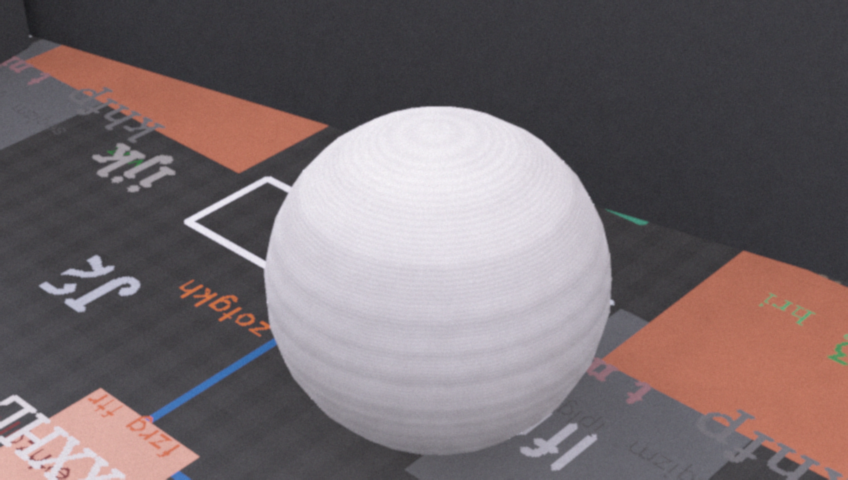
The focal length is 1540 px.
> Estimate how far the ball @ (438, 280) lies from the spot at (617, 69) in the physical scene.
roughly 111 mm
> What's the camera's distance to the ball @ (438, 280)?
264 mm.
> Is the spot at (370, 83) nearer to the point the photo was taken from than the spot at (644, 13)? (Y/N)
N
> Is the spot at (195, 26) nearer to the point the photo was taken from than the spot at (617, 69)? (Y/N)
N
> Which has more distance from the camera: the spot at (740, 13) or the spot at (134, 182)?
Looks like the spot at (134, 182).
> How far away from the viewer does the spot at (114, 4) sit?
It's 438 mm away.
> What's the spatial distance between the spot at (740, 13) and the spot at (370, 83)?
Close to 107 mm.
